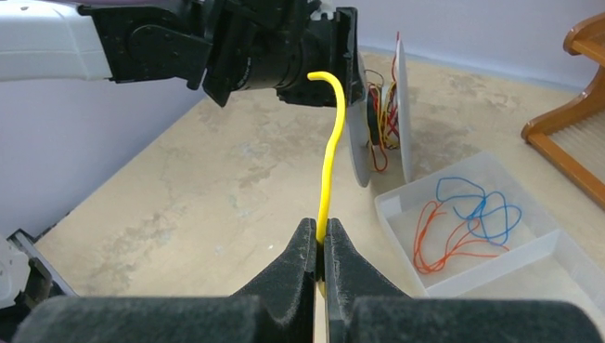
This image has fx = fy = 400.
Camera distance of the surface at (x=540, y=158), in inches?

22in

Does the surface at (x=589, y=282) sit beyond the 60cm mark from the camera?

No

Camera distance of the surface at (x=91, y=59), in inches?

12in

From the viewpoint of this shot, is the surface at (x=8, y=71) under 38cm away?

Yes

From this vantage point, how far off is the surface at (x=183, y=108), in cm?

95cm

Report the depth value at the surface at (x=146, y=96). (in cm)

87cm

